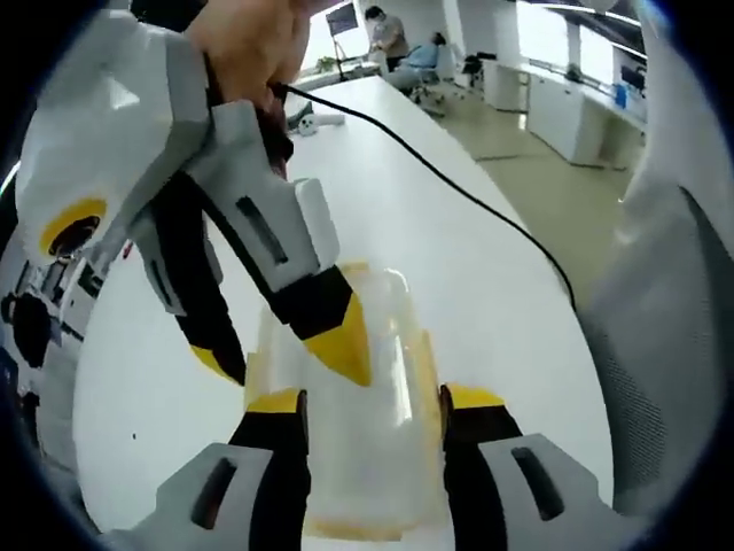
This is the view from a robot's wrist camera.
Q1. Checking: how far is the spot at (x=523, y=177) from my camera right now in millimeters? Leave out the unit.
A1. 1581

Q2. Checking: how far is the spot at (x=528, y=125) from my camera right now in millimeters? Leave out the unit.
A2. 2043

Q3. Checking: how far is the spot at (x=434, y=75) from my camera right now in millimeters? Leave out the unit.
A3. 1933

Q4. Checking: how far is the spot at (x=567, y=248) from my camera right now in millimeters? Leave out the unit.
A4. 1146

